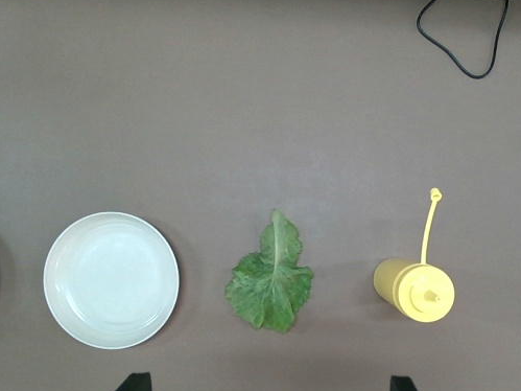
**If this photo were rotated a quarter turn clockwise, would the green lettuce leaf near x=270, y=284 end up below or above the yellow squeeze bottle near x=416, y=290?**
Above

**If the yellow squeeze bottle near x=416, y=290 tows the green lettuce leaf near x=270, y=284 behind it, which way is the pair heading in the image, left or right?**
Right

